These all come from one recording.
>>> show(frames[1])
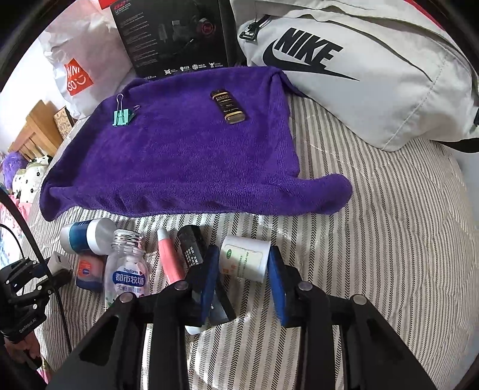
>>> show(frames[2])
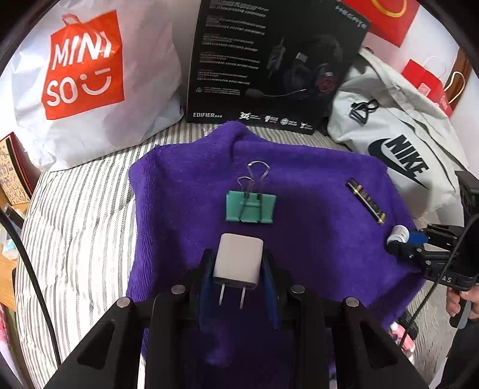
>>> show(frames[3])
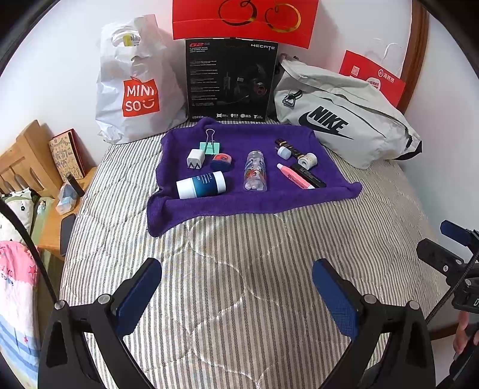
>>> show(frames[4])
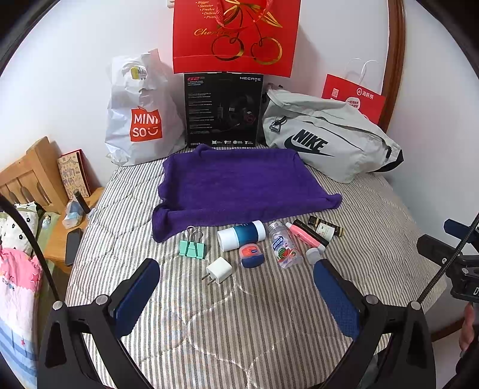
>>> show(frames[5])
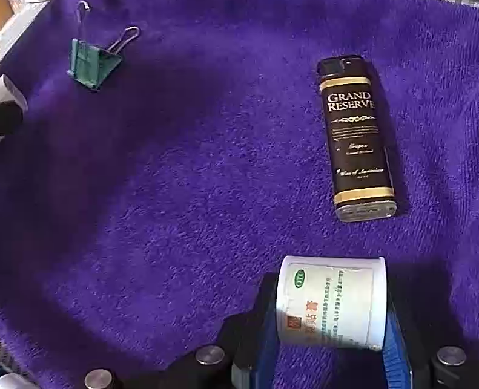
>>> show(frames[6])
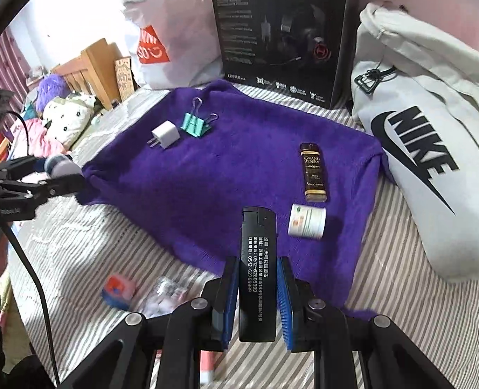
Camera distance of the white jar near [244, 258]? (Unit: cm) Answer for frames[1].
I'd estimate 10.7 centimetres.
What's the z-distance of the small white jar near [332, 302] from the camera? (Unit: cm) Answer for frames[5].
The small white jar near [332, 302] sits about 9.9 centimetres away.
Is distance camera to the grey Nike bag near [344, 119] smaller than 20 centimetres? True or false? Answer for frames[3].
false
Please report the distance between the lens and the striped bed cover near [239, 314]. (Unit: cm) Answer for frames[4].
23.0 centimetres.
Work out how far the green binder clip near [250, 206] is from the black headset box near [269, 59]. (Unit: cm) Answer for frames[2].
Roughly 17.7 centimetres.
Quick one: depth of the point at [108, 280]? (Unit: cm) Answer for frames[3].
I'd estimate 21.4 centimetres.
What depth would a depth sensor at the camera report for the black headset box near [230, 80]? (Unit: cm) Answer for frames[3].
It's roughly 36.5 centimetres from the lens.
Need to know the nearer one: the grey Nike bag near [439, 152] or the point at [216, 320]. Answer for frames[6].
the point at [216, 320]
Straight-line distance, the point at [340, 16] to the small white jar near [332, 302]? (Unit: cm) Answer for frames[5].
roughly 13.2 centimetres
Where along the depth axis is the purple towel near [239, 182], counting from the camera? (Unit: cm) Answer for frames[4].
That's 42.1 centimetres.
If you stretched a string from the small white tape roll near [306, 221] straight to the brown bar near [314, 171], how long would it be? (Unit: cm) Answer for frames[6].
Best guess: 7.1 centimetres.
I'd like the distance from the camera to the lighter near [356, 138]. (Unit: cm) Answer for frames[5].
That's 14.1 centimetres.
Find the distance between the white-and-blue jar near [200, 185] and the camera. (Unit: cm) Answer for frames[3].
Looks like 27.7 centimetres.
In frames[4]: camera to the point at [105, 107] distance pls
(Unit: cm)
It's 45.2 centimetres away.
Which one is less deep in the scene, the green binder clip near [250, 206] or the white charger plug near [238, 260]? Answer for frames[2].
The white charger plug, by the look of it.
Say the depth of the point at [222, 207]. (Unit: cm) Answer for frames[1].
Somewhere near 13.4 centimetres.
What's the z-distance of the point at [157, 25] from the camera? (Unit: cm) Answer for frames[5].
22.5 centimetres or so.
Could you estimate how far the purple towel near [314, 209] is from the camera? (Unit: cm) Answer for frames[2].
The purple towel near [314, 209] sits about 18.8 centimetres away.
